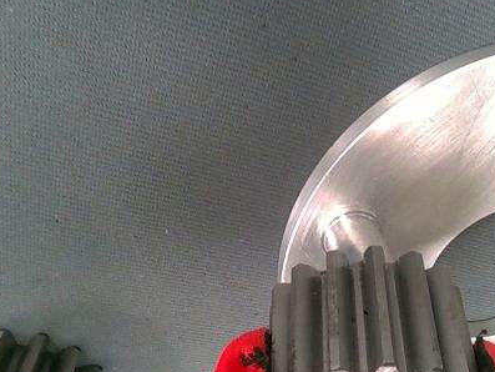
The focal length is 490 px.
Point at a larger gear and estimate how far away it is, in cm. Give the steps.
Pixel: (373, 353)
Edges: (272, 349), (470, 340)
Apparent size = sqrt((470 - 272)^2 + (349 - 340)^2) = 198 px
Real size ≈ 3.6 cm
Distance from the camera = focal length * real size / apparent size = 490 * 3.6 / 198 = 8.9 cm
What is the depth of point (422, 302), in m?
0.087
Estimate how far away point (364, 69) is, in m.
0.115
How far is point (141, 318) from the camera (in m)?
0.144
